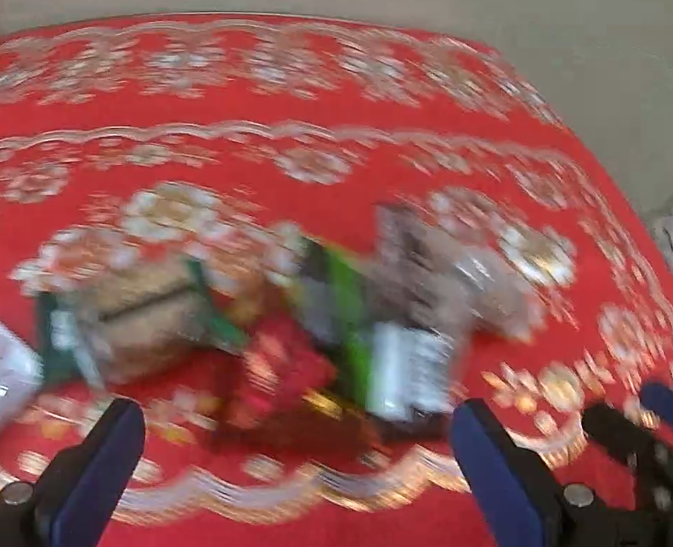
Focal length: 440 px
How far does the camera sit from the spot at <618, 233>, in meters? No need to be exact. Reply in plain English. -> The z-distance from the camera to the spot at <618, 233> is 0.33 m.
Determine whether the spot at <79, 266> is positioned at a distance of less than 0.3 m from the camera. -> Yes.
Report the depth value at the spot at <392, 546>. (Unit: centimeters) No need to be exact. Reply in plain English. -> The z-distance from the camera to the spot at <392, 546> is 16 cm.
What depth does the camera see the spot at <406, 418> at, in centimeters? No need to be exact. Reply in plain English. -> The distance from the camera to the spot at <406, 418> is 14 cm.
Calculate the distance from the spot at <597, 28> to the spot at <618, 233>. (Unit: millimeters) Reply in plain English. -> The actual distance between the spot at <597, 28> and the spot at <618, 233> is close to 518 mm.
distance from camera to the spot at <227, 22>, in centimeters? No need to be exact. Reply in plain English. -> From the viewpoint of this photo, the spot at <227, 22> is 48 cm away.
